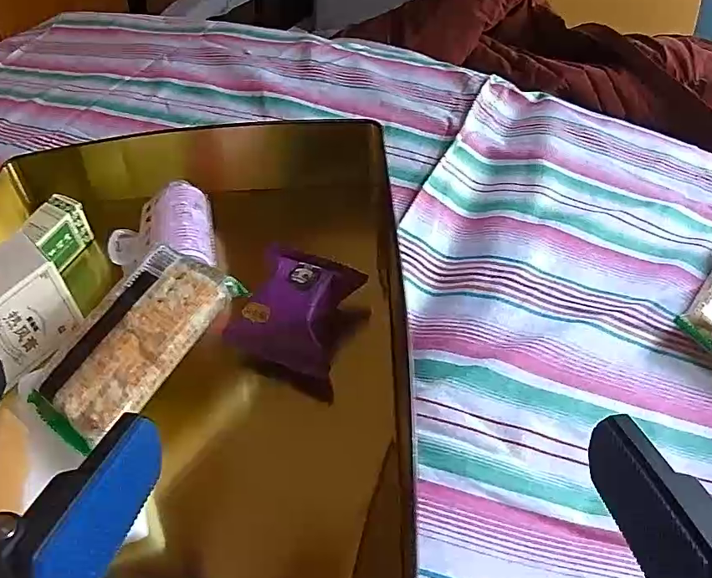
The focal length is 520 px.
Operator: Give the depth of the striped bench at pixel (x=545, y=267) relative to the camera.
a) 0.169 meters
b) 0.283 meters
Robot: b) 0.283 meters
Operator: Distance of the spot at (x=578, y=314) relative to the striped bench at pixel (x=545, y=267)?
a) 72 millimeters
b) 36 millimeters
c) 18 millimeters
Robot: b) 36 millimeters
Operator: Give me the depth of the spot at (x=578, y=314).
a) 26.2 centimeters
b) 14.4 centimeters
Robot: a) 26.2 centimeters
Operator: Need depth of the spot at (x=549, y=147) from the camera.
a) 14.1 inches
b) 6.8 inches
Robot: a) 14.1 inches
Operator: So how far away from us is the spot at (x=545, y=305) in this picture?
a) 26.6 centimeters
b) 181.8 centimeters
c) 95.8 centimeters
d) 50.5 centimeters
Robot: a) 26.6 centimeters
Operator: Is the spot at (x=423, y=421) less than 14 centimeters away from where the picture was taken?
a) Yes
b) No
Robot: b) No
